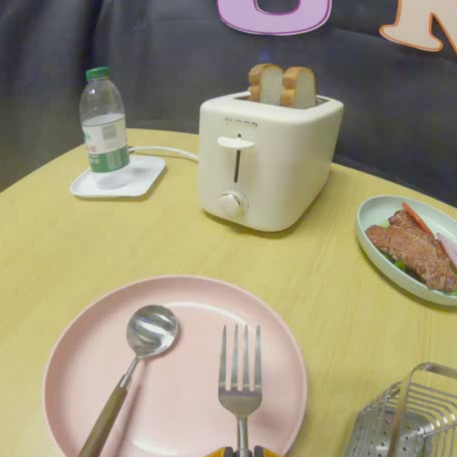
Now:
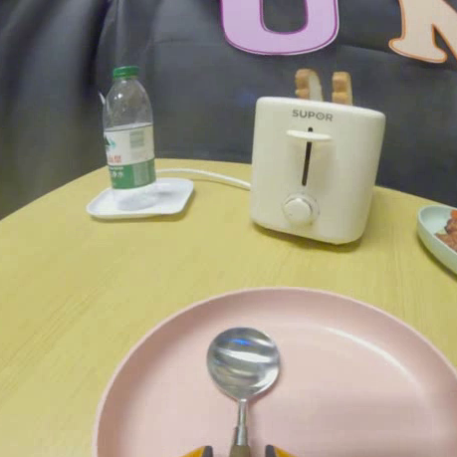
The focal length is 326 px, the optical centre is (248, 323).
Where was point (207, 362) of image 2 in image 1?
[127, 330]
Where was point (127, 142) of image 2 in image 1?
[101, 135]
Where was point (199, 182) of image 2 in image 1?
[172, 160]
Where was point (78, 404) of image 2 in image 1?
[43, 355]
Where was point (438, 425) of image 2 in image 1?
[282, 401]
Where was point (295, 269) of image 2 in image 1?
[221, 254]
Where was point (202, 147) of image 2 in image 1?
[188, 119]
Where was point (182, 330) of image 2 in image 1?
[113, 305]
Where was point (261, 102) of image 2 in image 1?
[203, 106]
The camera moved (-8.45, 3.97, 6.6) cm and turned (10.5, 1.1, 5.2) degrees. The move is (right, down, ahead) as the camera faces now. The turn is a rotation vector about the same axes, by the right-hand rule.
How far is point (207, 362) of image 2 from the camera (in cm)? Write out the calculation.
Same point in image 1: (127, 330)
Lens distortion: too large to triangulate
Estimated depth ≈ 20.0 cm
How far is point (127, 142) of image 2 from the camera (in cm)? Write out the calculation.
Same point in image 1: (101, 135)
Lens distortion: too large to triangulate
Estimated depth ≈ 31.4 cm
